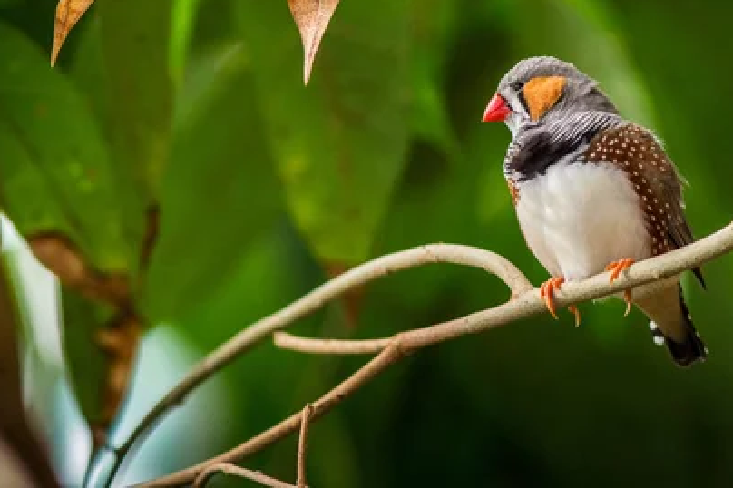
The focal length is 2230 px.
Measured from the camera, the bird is 64.0 centimeters away.
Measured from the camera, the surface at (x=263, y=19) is 69.9 centimeters away.
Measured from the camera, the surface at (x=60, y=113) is 68.7 centimeters away.
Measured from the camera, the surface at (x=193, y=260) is 81.8 centimeters away.
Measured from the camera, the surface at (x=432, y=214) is 83.2 centimeters away.
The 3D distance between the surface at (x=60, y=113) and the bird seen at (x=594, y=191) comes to 16.9 centimeters.
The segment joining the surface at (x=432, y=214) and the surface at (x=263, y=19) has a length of 15.8 centimeters.
